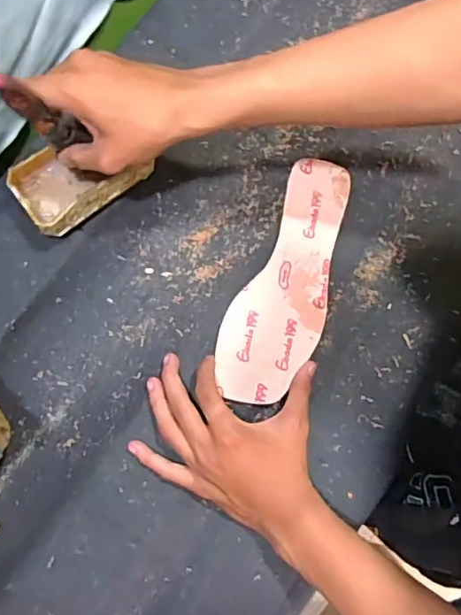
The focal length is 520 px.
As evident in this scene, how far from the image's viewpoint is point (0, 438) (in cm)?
40.3

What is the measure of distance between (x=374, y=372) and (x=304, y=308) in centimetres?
8.9

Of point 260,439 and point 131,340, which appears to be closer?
point 260,439

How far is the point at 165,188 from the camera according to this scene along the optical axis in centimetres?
52.1

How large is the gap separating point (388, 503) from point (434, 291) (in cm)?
20.3

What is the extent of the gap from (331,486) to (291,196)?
0.273m

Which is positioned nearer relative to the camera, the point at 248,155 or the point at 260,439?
the point at 260,439

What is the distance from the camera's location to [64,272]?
0.487m

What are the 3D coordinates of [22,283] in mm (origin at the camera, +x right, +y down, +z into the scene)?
(-196, -23, 480)

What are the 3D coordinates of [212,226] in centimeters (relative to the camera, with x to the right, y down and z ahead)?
(-1.9, -8.3, 52.8)

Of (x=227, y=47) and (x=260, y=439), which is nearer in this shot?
(x=260, y=439)

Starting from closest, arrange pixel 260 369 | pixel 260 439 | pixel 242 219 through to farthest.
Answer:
pixel 260 439 < pixel 260 369 < pixel 242 219

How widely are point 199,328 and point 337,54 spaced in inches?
10.15

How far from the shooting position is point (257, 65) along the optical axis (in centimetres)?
37.0

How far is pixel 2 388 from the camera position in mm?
480

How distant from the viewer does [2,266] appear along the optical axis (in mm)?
483

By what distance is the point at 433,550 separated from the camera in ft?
1.567

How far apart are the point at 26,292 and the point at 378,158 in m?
0.369

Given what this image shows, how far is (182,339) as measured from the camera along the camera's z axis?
0.492 meters

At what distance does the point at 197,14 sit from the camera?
528 mm

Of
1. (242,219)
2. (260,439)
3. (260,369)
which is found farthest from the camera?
(242,219)

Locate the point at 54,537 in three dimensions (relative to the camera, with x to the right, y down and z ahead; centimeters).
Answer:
(-15.4, 20.0, 45.3)

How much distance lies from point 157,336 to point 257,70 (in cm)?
25.2
